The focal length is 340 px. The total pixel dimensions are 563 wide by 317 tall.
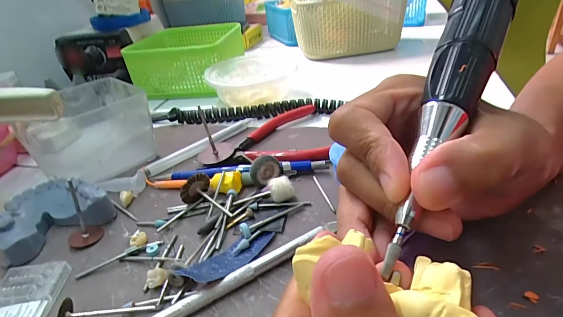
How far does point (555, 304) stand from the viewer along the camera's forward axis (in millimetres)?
157

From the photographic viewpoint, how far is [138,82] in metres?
0.433

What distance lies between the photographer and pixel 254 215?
232 mm

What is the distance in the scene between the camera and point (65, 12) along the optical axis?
1.852 ft

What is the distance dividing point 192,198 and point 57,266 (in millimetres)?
87

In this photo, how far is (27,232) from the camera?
0.221m

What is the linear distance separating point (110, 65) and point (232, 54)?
0.167m

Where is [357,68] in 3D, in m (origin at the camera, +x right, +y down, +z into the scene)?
(0.109, -0.130, 0.485)

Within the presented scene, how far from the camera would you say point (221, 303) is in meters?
0.177

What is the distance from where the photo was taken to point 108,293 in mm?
190

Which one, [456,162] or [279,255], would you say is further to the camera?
[279,255]

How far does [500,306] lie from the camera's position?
0.519 feet

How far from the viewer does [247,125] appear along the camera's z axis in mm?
341

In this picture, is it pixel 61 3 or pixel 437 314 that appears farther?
pixel 61 3

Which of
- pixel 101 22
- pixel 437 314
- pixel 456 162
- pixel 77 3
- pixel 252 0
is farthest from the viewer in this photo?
pixel 252 0

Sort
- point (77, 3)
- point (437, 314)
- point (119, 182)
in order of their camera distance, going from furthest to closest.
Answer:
point (77, 3) > point (119, 182) > point (437, 314)

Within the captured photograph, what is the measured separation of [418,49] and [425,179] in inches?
18.13

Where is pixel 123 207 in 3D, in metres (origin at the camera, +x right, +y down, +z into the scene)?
(-0.115, 0.036, 0.250)

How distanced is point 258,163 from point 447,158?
0.483 feet

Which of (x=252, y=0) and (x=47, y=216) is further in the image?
(x=252, y=0)

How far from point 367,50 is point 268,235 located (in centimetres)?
38.9

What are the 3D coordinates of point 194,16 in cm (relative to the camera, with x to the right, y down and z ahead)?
(-18.0, -29.5, 70.3)

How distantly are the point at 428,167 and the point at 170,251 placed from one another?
0.161m
